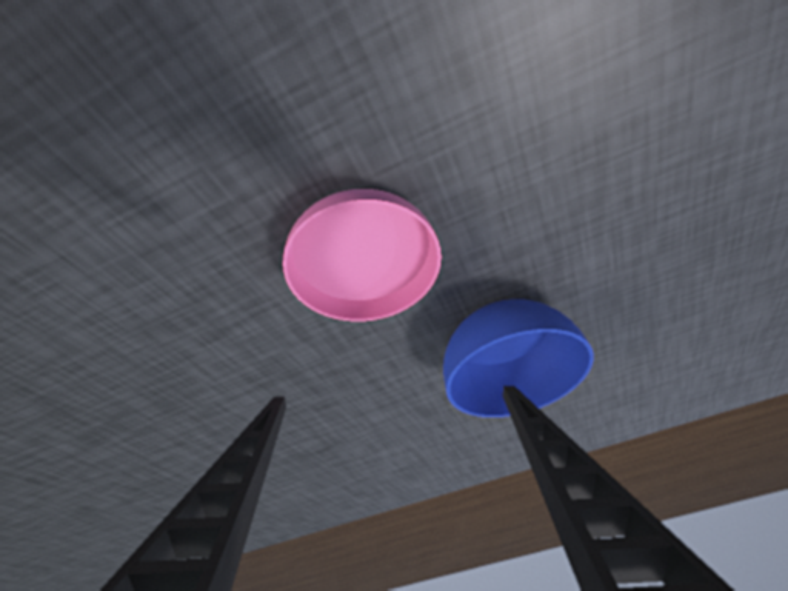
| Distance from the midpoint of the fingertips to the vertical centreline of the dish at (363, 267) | 17 mm |
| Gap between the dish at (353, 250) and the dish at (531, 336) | 38 mm |
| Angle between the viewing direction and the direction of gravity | 45° |
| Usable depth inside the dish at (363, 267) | 13 mm |
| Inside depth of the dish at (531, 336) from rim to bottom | 35 mm |
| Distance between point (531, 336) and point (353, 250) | 147 mm |
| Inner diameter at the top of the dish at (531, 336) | 88 mm |
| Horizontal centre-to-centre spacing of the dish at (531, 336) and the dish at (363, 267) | 123 mm |
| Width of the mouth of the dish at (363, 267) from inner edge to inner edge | 78 mm |
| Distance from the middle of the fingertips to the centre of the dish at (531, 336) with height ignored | 131 mm |
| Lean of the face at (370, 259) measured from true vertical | 90° |
